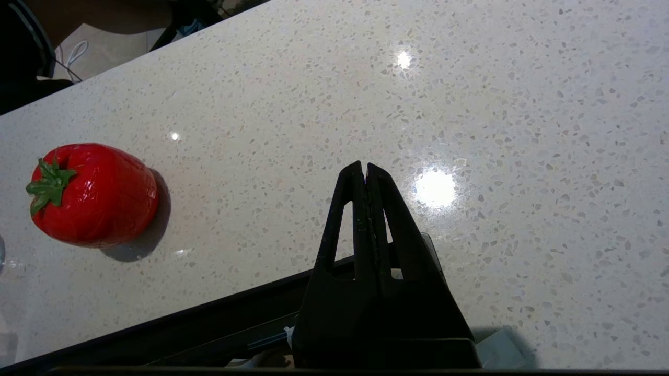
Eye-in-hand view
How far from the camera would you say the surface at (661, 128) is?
Around 17.6 centimetres

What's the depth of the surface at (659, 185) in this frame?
Around 17.2 centimetres

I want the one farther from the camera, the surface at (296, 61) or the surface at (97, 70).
The surface at (97, 70)

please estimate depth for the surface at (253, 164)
Around 24.9 centimetres

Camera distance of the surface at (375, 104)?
Around 22.8 centimetres

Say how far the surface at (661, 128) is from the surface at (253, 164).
Around 24.3 centimetres

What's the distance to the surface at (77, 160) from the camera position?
Around 22.1 centimetres

